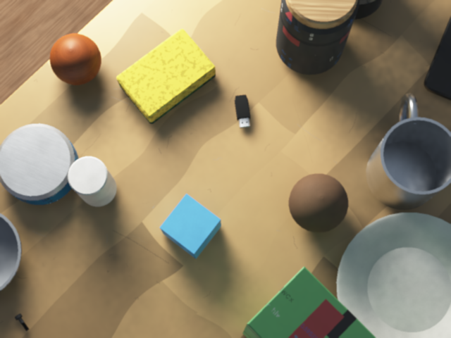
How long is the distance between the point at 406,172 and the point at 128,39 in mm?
350

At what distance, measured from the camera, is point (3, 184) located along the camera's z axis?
2.712ft

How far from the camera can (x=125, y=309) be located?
2.712 ft

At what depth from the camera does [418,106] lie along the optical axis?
875mm

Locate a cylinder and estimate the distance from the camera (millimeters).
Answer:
(92, 181), 791 millimeters

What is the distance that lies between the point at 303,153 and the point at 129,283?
0.238 metres

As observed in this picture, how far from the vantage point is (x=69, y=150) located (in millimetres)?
832

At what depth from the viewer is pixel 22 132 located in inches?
32.94

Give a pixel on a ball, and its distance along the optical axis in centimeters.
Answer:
[75, 59], 83.5 centimeters

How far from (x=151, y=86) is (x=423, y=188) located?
0.320m

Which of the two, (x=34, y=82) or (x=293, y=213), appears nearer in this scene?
(x=293, y=213)

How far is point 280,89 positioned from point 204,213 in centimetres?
17.8

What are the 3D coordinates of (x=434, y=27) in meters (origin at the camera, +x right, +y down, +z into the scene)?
(0.242, -0.163, 0.897)

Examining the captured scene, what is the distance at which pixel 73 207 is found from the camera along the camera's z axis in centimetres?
85.3

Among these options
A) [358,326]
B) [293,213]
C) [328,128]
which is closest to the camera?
[358,326]

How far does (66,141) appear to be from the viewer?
835 mm

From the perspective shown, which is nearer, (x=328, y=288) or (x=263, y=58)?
(x=328, y=288)

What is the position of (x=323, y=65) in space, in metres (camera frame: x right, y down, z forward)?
(0.107, -0.114, 0.854)

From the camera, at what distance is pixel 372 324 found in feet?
2.661
